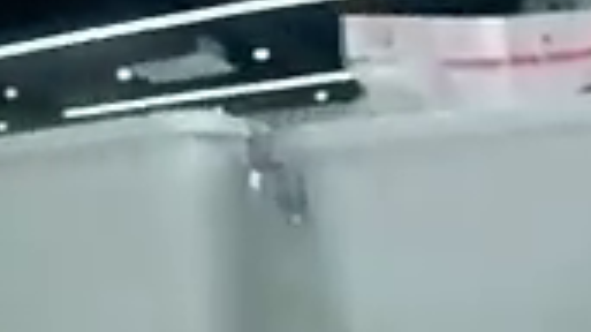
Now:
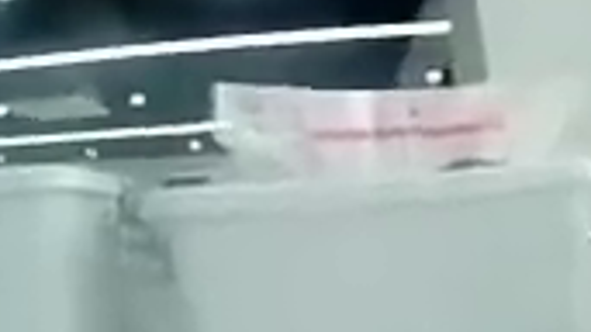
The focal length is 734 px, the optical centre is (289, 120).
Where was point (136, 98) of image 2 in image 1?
[261, 53]
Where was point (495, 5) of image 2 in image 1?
out of view
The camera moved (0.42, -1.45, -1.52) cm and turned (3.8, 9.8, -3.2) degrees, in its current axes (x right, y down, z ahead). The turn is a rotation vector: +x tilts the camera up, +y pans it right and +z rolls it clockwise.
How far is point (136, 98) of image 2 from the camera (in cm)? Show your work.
Match in image 1: (261, 53)
Lens distortion: small
With the camera's turn undone = (261, 53) rotated by (-3.8, -9.8, 3.2) degrees = (136, 96)
Shift in y = 96 - 98 = -2 px, too small to triangulate
Depth by eye ≈ 530.4 cm
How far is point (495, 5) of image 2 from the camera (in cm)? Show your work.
Match in image 1: out of view, so can't triangulate
Depth by eye ≈ 272.3 cm
